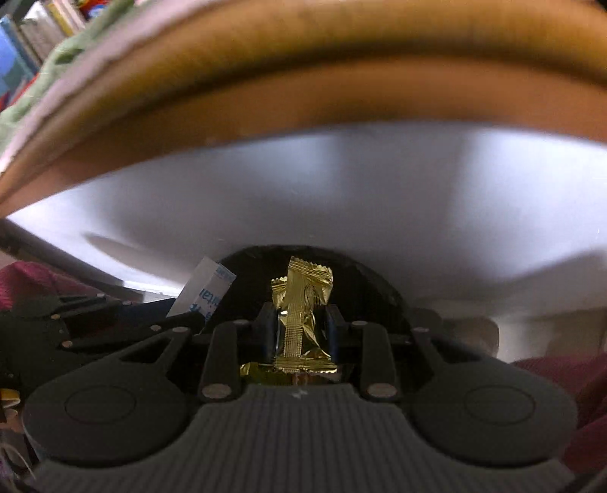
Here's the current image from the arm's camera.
Prompt: What's the distance from my viewpoint to the point at x=134, y=143?
(1) 5.3 in
(2) 11.4 in
(3) 24.4 in
Response: (1) 5.3 in

Prompt: How far off is the point at x=154, y=196 from whoever took this picture?
(1) 29.9 in
(2) 53.8 in
(3) 16.6 in
(4) 9.2 in
Response: (4) 9.2 in

Prompt: Report the point-to-point distance between the point at x=154, y=196 and the point at x=237, y=97.
(1) 12.6 in
(2) 23.6 in
(3) 6.7 in
(4) 3.6 in
Response: (3) 6.7 in

Prompt: What's the distance to the point at x=400, y=75 from the camera position?
(1) 6.1 in
(2) 1.7 in
(3) 3.2 in
(4) 0.9 in
Response: (3) 3.2 in

